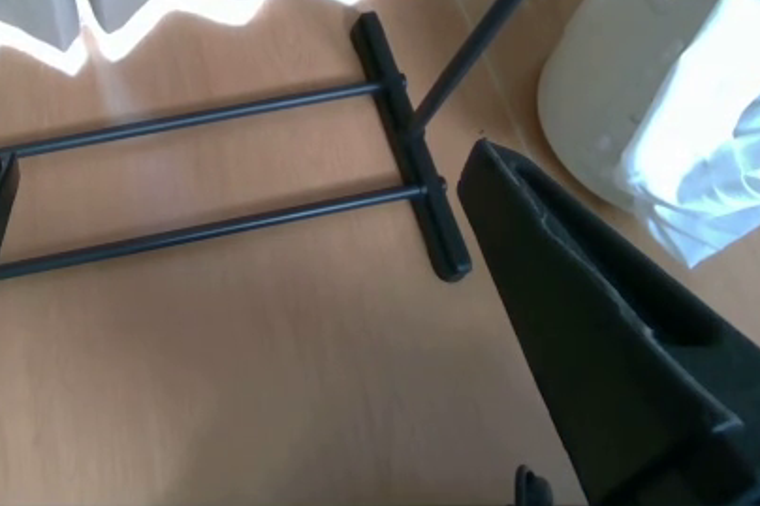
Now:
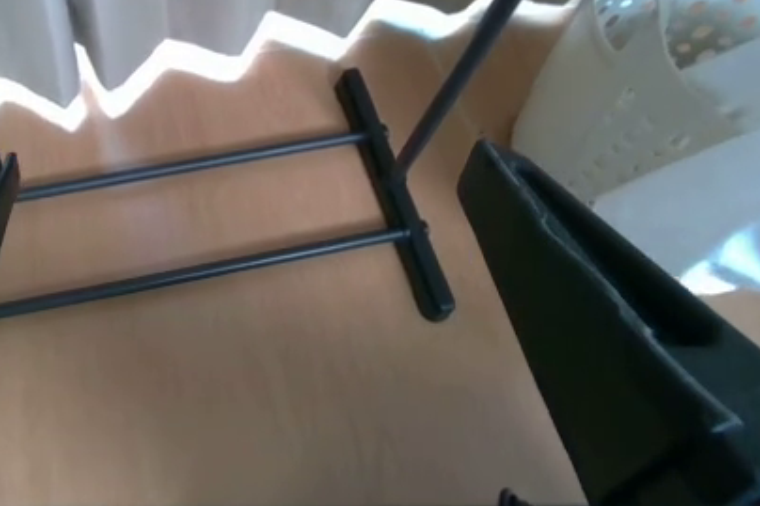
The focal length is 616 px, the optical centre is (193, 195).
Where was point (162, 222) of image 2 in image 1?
[168, 178]
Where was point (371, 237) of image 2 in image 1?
[386, 195]
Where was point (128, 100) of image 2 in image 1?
[130, 43]
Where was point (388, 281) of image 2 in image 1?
[403, 239]
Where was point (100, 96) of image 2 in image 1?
[100, 39]
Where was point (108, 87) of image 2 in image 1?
[108, 29]
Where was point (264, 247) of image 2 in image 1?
[274, 204]
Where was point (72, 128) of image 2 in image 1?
[72, 73]
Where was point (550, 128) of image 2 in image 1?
[582, 80]
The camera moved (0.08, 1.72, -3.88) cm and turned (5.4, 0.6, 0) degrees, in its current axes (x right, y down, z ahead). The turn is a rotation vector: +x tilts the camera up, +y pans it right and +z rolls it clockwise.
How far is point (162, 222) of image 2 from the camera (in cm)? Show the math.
Match in image 1: (168, 178)
Lens distortion: small
Corrected for the turn = (168, 178) rotated by (-5.4, -0.6, 0) degrees = (161, 236)
Shift in y = 236 - 222 = 14 px
Pixels from centre = 236 - 195 = 41 px
Depth = (focal length × move down - pixels from centre × move ahead) / shift = (616 × 1.72 - 41 × (-3.88)) / 14 = (1059.52 - (-159.08)) / 14 = 1218.6 / 14 = 87.0 cm
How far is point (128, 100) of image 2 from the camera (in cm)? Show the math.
Match in image 1: (130, 43)
Lens distortion: small
Corrected for the turn = (130, 43) rotated by (-5.4, -0.6, 0) degrees = (125, 103)
Shift in x = 125 - 128 = -3 px, too small to triangulate
Depth ≈ 97.6 cm
